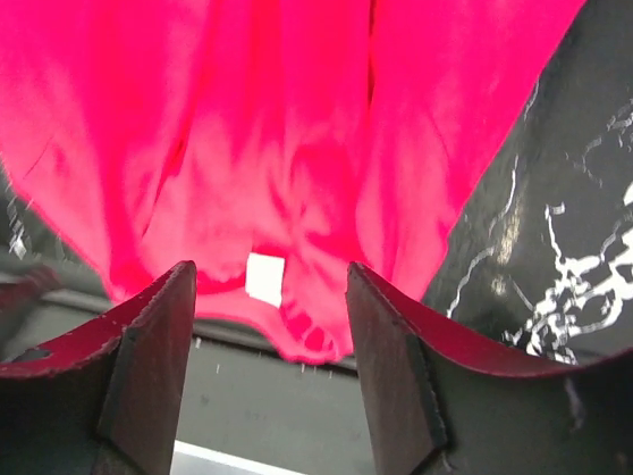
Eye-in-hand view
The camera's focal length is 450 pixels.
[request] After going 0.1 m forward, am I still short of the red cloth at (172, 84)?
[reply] yes
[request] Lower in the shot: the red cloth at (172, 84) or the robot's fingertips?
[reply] the robot's fingertips
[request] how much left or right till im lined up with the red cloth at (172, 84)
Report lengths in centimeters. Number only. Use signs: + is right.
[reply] -5.7
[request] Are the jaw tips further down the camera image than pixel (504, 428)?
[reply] no
